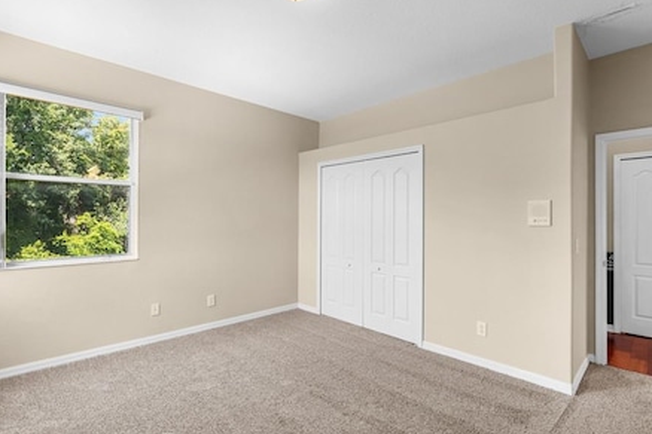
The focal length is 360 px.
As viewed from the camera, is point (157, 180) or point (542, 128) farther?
point (157, 180)

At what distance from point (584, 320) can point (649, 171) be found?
2.13 m

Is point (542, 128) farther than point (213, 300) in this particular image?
No

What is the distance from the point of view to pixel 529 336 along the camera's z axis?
286 cm

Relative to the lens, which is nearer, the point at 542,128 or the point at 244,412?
the point at 244,412

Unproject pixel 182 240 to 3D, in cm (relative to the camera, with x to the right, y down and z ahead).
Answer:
(-154, 25, 382)

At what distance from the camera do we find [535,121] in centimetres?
284

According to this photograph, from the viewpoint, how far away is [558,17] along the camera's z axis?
104 inches

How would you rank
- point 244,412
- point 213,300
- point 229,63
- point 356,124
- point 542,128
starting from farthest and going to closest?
point 356,124 → point 213,300 → point 229,63 → point 542,128 → point 244,412

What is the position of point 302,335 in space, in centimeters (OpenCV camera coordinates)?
(-25, 128, 387)

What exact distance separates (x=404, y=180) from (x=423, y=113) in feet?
2.92

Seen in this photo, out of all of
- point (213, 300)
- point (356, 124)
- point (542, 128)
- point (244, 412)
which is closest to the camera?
point (244, 412)

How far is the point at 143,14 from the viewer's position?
2.58 meters

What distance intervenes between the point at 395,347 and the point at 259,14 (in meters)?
3.12

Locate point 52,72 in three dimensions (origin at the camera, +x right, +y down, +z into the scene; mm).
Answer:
(-2319, -1228, 3031)

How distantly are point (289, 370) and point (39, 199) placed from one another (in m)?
2.56

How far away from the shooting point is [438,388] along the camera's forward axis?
107 inches

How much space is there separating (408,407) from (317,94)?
10.9 feet

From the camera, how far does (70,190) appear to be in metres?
3.17

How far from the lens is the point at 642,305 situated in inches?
159

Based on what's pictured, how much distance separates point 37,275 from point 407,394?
10.2 ft

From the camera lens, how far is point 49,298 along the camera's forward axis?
298 centimetres

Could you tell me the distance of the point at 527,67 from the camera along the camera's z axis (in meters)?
3.34
